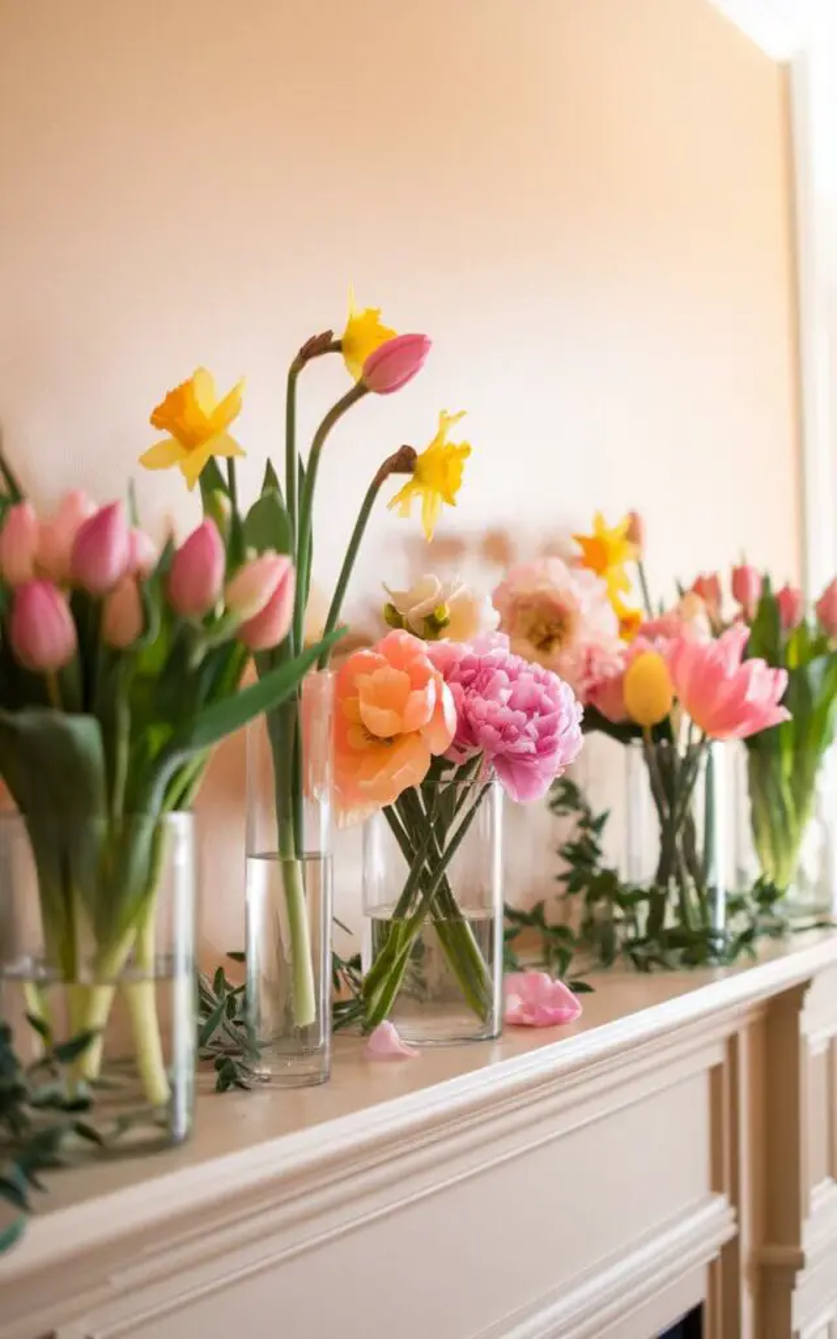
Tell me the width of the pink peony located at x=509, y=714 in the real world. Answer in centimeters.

Maybe 9.9 centimeters.

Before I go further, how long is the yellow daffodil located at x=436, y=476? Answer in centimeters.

That's around 7.9 centimeters.

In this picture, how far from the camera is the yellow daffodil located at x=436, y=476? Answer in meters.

Depth: 1.312 meters.

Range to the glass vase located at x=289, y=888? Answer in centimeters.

About 115.8 centimeters.

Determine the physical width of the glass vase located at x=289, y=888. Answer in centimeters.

Maybe 4.5 centimeters.

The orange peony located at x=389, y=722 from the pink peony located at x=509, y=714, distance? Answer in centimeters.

Roughly 7.9 centimeters in a straight line.

